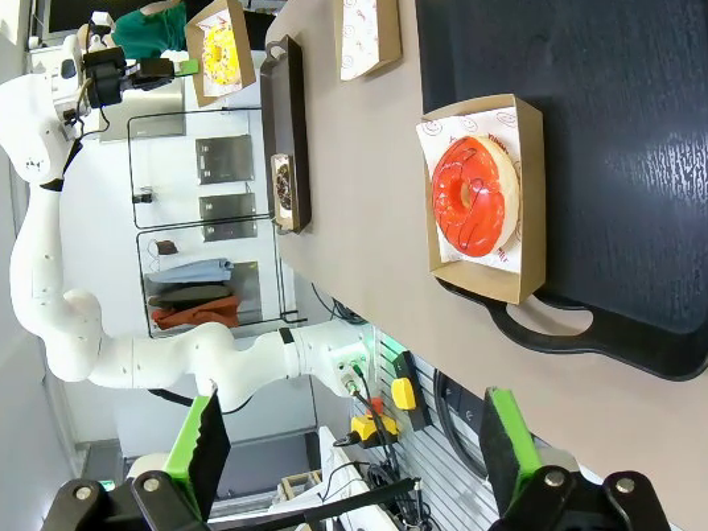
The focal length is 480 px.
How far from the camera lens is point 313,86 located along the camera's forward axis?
0.79m

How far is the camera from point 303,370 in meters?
1.05

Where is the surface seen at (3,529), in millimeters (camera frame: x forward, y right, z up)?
(2123, -2230, -1677)

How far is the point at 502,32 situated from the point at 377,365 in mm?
803

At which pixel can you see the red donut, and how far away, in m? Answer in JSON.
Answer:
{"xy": [476, 194], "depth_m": 0.351}

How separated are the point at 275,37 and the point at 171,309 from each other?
11.356 feet

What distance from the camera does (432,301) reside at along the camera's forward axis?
1.647 feet

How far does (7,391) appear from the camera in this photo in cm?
272.7

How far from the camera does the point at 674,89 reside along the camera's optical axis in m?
0.21

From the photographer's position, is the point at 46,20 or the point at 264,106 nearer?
the point at 264,106

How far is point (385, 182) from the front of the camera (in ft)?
1.89

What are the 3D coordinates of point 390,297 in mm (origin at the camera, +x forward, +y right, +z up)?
(602, 46, -41)

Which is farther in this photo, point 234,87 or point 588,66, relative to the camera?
point 234,87

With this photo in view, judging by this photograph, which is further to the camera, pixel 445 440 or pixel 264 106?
pixel 264 106

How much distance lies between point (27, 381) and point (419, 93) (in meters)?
3.96

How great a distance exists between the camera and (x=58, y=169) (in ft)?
2.02

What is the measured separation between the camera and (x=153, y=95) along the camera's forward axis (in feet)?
11.98

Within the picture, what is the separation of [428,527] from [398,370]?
31.7 cm
